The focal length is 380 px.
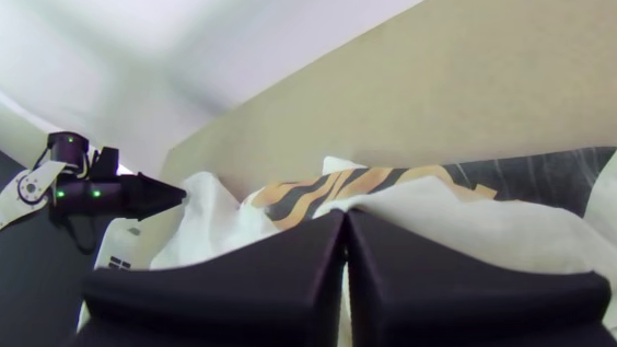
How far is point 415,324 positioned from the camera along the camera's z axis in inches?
1.53

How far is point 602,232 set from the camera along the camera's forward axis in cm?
14.8

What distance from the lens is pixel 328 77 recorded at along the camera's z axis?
45.8cm

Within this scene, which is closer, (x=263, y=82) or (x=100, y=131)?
(x=263, y=82)

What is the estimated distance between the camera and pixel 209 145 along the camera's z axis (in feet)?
2.160

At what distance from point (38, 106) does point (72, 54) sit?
1.177 ft

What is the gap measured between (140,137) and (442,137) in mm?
853

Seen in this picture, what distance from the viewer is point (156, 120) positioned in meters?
0.853

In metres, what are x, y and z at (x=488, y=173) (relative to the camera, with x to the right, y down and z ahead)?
(0.115, 0.002, 0.222)

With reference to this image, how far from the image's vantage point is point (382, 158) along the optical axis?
0.327m

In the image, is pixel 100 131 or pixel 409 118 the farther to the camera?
pixel 100 131

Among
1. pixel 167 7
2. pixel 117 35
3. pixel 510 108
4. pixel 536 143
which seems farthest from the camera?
pixel 117 35

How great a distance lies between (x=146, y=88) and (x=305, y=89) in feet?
1.459

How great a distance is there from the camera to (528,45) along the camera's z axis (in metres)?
0.251

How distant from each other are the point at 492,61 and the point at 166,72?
617 millimetres

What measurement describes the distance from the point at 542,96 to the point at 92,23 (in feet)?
2.401

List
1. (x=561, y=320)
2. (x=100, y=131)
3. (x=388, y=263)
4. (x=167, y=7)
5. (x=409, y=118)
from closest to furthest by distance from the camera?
(x=561, y=320) < (x=388, y=263) < (x=409, y=118) < (x=167, y=7) < (x=100, y=131)

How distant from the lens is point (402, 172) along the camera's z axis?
0.959ft

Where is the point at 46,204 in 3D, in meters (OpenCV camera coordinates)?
(-0.392, 0.060, 0.462)

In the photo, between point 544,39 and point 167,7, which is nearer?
point 544,39

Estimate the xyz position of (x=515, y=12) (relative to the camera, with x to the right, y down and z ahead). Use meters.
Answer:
(0.183, -0.139, 0.274)

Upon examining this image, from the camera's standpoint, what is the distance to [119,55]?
66.8 cm

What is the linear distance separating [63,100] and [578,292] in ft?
3.526
